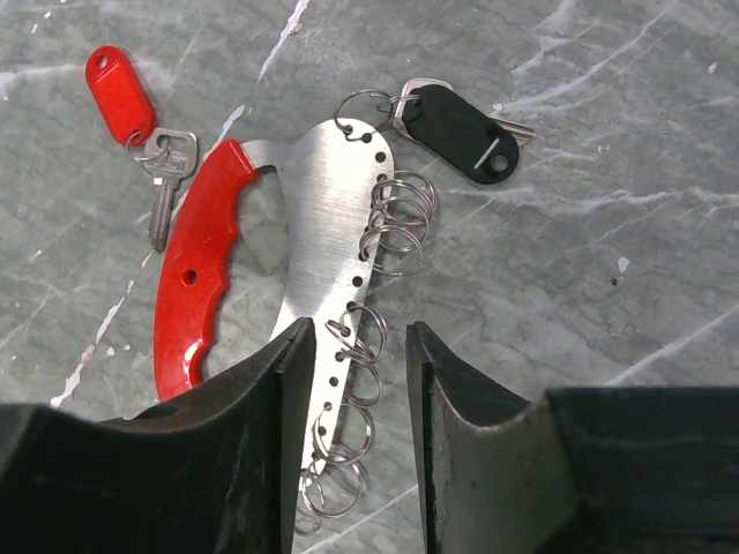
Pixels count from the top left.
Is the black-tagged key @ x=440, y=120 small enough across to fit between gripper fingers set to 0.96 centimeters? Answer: Nope
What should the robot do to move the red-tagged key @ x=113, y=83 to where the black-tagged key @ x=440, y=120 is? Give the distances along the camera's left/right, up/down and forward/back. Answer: Right: 14.0 centimeters, then down: 2.5 centimeters, then back: 2.4 centimeters
